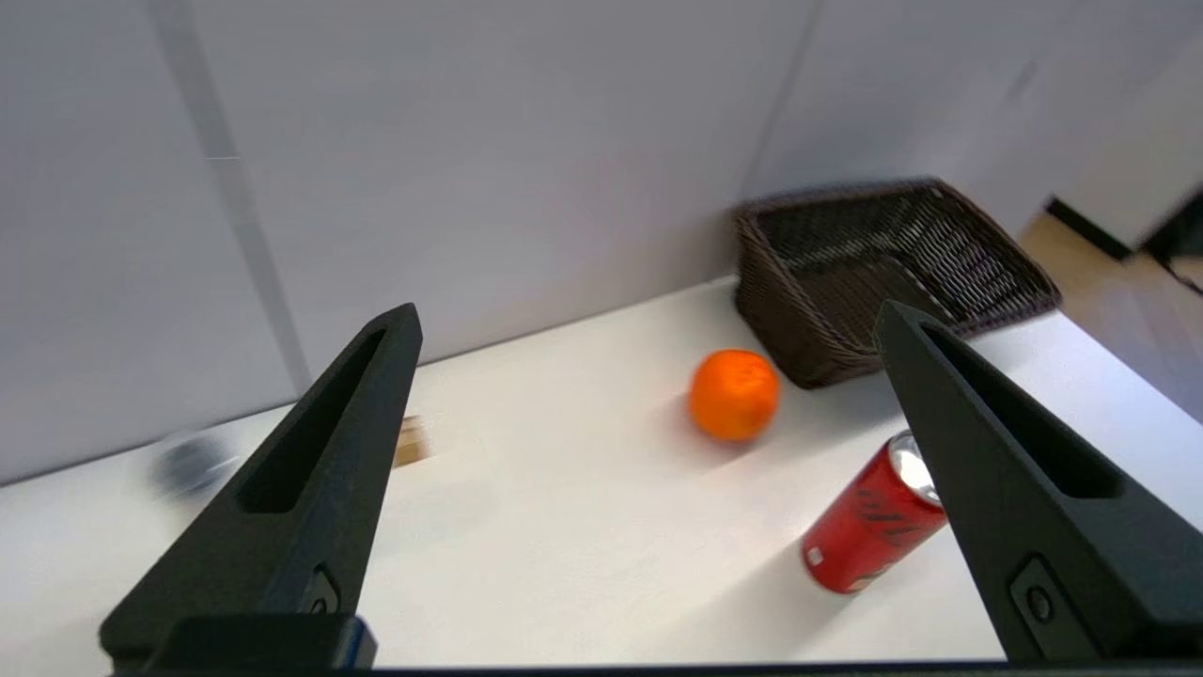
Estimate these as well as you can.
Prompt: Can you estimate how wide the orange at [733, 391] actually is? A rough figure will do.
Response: 0.07 m

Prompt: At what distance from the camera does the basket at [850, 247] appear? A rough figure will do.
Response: 0.69 m

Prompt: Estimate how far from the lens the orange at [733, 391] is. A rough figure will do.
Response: 0.49 m

